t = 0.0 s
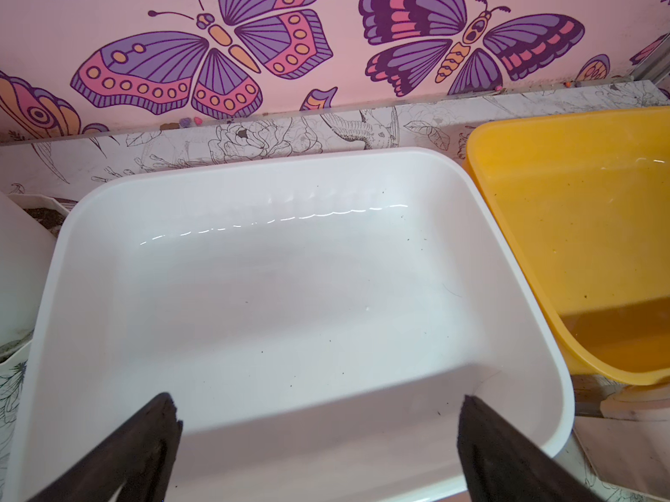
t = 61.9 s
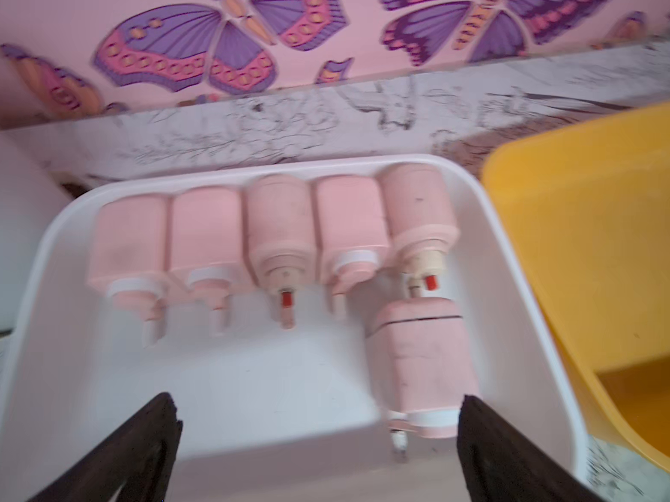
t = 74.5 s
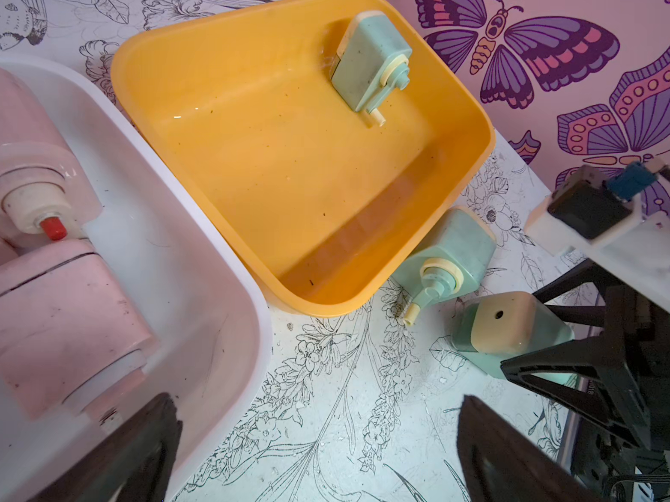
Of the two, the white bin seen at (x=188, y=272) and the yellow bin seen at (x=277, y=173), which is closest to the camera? the white bin
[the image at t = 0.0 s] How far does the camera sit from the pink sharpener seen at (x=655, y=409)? 201 millimetres
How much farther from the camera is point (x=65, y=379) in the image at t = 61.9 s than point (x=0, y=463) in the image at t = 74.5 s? 47 millimetres
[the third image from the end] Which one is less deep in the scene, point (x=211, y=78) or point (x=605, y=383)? point (x=605, y=383)
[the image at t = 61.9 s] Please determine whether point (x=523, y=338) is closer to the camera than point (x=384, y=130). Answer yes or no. yes
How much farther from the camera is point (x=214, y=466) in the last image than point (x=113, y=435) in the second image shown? 121 millimetres
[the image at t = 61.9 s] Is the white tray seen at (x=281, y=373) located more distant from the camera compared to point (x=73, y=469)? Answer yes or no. yes
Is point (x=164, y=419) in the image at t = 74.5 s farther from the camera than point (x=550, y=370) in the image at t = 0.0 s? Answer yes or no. no
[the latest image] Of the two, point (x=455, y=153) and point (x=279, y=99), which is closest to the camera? point (x=279, y=99)
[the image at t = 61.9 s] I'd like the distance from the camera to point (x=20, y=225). 194 millimetres
